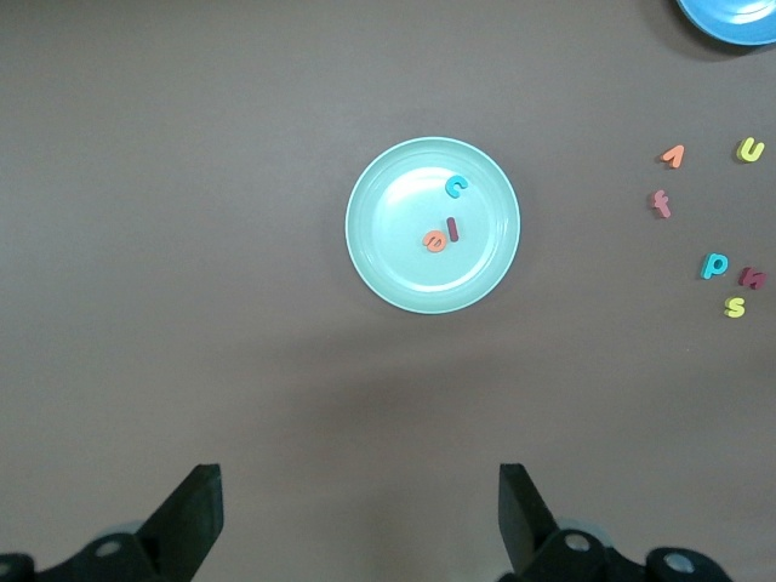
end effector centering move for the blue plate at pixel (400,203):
1 inch right / 5 inches up
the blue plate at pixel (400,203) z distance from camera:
21 inches
